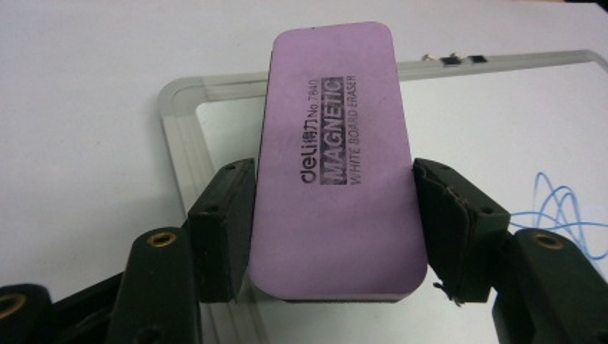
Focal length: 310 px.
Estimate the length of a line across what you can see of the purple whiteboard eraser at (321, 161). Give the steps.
Physical size: about 4.4 cm
Edge pixels: (260, 161), (410, 161)
Size in the image = 410 - 260 = 150 px
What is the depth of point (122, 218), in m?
0.134
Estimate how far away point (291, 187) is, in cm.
8.7
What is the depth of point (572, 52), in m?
0.328
